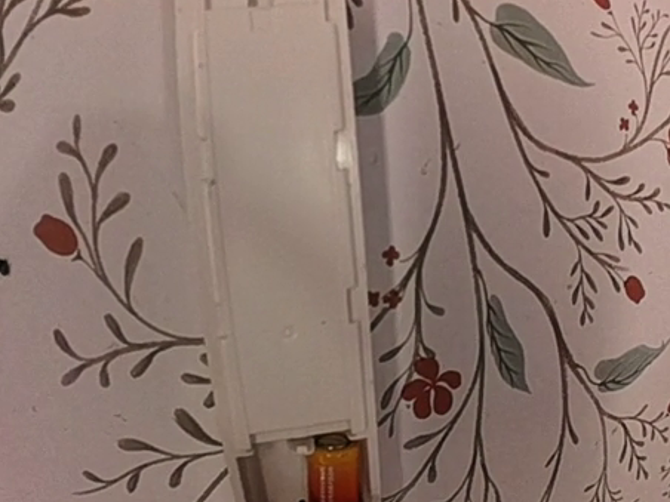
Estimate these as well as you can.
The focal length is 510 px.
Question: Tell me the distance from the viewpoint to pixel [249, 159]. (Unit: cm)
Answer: 7.9 cm.

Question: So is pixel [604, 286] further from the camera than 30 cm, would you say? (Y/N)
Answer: N.

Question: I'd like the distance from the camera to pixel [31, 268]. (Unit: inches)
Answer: 3.7 in.

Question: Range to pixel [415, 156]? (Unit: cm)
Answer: 10.9 cm.

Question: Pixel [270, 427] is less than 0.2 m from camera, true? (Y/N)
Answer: Y.

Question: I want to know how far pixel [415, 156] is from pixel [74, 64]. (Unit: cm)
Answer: 7.7 cm.

